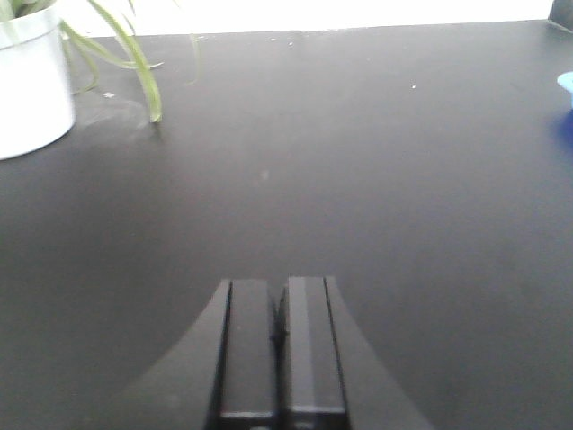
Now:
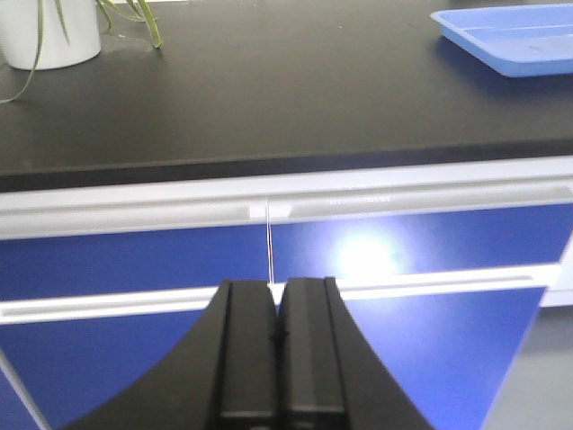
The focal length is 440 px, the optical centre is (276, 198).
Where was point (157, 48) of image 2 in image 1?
[154, 122]
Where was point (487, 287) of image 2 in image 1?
out of view
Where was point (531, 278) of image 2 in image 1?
out of view
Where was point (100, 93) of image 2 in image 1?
[53, 221]
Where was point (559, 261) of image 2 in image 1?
out of view
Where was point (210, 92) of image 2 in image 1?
[225, 228]
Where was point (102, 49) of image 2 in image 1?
[76, 121]
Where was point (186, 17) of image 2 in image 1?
[199, 63]
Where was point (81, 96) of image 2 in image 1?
[22, 229]
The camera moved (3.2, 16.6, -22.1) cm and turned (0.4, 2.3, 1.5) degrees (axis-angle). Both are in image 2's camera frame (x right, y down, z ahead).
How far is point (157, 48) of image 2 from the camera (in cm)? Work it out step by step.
Same point in image 1: (154, 122)
Lens distortion: small
With the camera's turn undone = (154, 122) rotated by (-0.4, -2.3, -1.5) degrees = (133, 128)
Parallax in y = 128 − 48 = 80 px
Pixels from centre = 128 − 198 = -70 px
Depth = (focal length × move down − pixels from centre × move ahead) ÷ parallax = (440 × 16.6 − (-70) × (-22.1)) ÷ 80 = (7304 − 1547) ÷ 80 = 5757 ÷ 80 = 72.0 cm
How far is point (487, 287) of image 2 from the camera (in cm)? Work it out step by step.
Same point in image 1: out of view, so can't triangulate
Depth ≈ 60.0 cm
